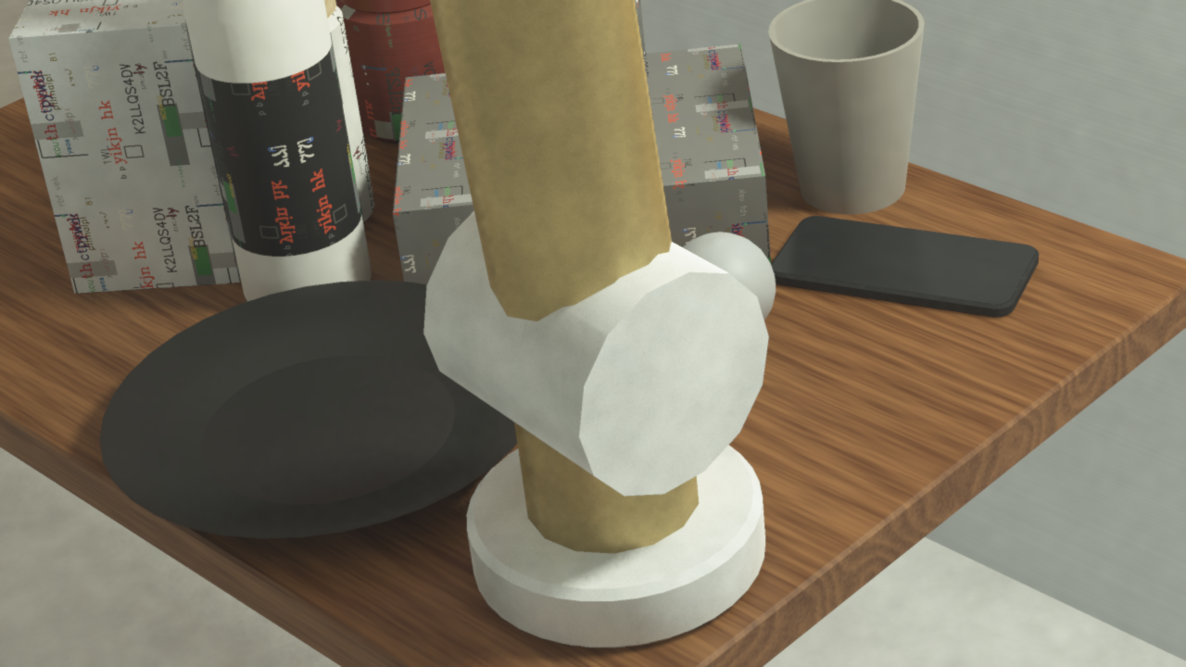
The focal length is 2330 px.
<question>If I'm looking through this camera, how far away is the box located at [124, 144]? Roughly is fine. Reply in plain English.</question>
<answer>In camera coordinates, the box located at [124, 144] has a depth of 1.3 meters.</answer>
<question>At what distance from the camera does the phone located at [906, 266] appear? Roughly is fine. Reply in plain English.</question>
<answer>The estimated depth of the phone located at [906, 266] from the camera is 1.3 meters.</answer>
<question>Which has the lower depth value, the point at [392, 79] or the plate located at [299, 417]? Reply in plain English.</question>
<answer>Weighing the point at [392, 79] against the plate located at [299, 417] for camera distance, the nearer is the plate located at [299, 417].</answer>
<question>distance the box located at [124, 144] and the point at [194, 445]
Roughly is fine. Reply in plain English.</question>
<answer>The real-world distance between the box located at [124, 144] and the point at [194, 445] is approximately 0.2 meters.</answer>
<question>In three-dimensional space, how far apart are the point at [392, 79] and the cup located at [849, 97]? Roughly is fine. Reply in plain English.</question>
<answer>Straight-line distance, the point at [392, 79] to the cup located at [849, 97]: 0.3 meters.</answer>
